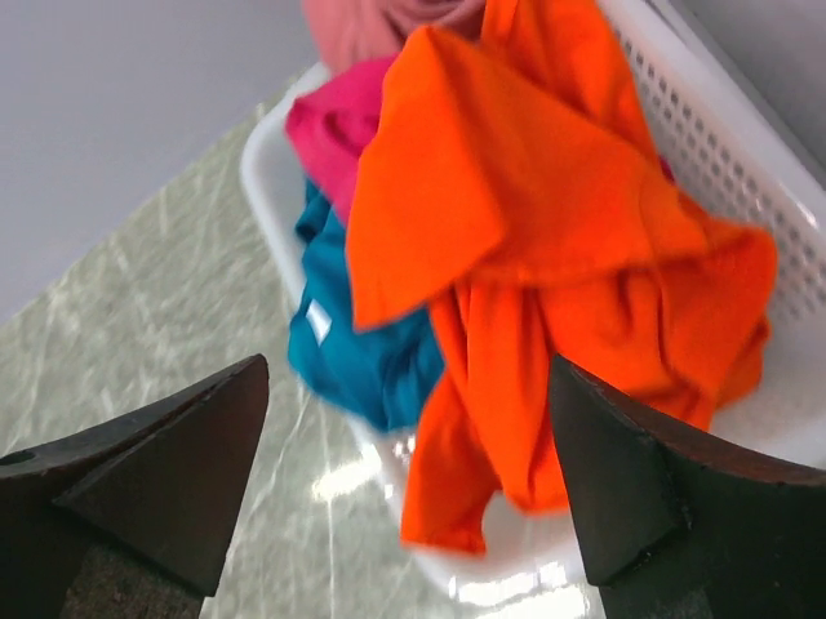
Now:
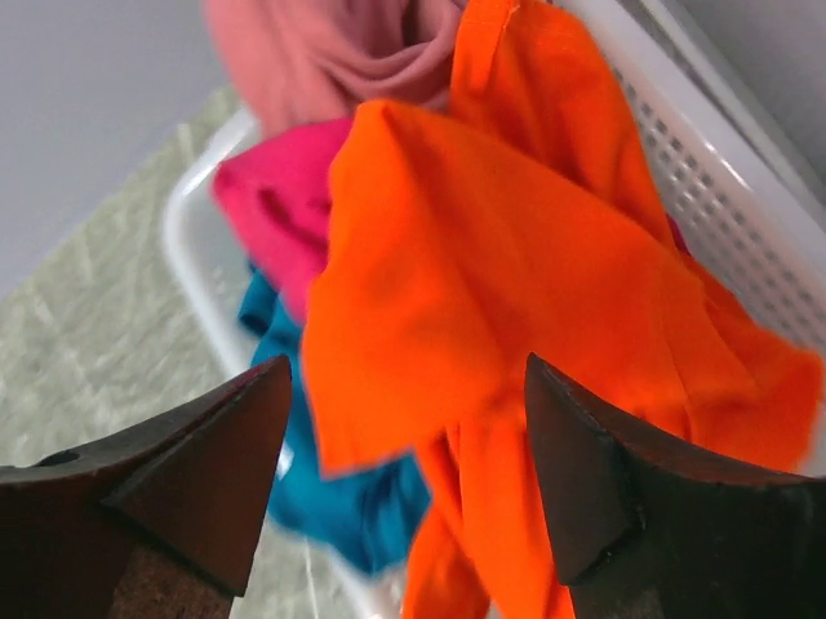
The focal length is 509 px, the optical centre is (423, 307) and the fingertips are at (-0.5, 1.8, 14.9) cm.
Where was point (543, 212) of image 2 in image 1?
[547, 124]
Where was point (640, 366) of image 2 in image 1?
[619, 237]
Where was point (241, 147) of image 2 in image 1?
[313, 89]
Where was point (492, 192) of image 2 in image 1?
[507, 103]
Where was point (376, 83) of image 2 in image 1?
[423, 22]
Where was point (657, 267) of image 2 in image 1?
[638, 168]
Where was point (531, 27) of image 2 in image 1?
out of view
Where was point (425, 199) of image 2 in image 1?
[454, 98]
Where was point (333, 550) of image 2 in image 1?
[354, 415]
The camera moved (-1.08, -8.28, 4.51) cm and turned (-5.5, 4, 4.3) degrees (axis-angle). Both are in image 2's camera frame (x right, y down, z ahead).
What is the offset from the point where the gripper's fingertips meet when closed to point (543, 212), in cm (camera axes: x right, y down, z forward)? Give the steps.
Match in image 1: (547, 124)
Lens distortion: small
With the camera's turn undone = (547, 124) rotated by (5.5, -4, -4.3) degrees = (498, 62)
Shift in y = 62 - 212 = -150 px
Pixels from centre = 62 - 307 = -245 px
Depth = (focal length · move down - pixels from centre · move ahead) / shift = (509 · (-8.28) - (-245) · 4.51) / (-150) = (-4214.52 - (-1104.95)) / (-150) = -3109.57 / (-150) = 20.7 cm
Right of the camera = (x - centre x) · depth / focal length = (543 - 423) · 20.7 / 509 = 4.9 cm
Down from the camera = (y - centre y) · depth / focal length = (212 - 307) · 20.7 / 509 = -3.9 cm
From the fingertips = (right, down, depth) - fingertips = (4.9, -3.9, 20.7) - (-0.5, 1.8, 14.9) = (5.4, -5.7, 5.8) cm
If I closed now, would that point be between the fingertips? no
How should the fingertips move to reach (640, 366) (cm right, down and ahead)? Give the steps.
Match in image 1: (619, 237)
Lens distortion: small
With the camera's turn undone = (619, 237) rotated by (5.5, -4, -4.3) degrees = (575, 175)
Shift in y = 175 - 366 = -191 px
Pixels from centre = 175 - 307 = -132 px
Depth = (focal length · move down - pixels from centre · move ahead) / shift = (509 · (-8.28) - (-132) · 4.51) / (-191) = (-4214.52 - (-595.32)) / (-191) = -3619.2 / (-191) = 18.9 cm
Right of the camera = (x - centre x) · depth / focal length = (640 - 423) · 18.9 / 509 = 8.1 cm
Down from the camera = (y - centre y) · depth / focal length = (366 - 307) · 18.9 / 509 = 2.2 cm
From the fingertips = (right, down, depth) - fingertips = (8.1, 2.2, 18.9) - (-0.5, 1.8, 14.9) = (8.6, 0.4, 4.0) cm
If I closed now, would that point be between the fingertips? no
